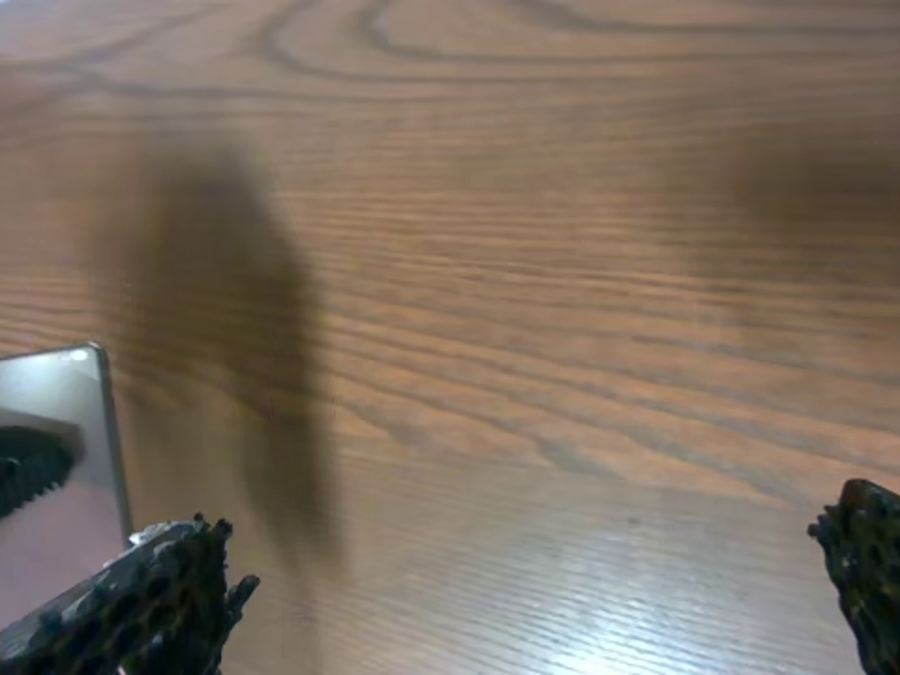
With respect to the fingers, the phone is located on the left.
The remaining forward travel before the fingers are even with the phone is 10 centimeters.
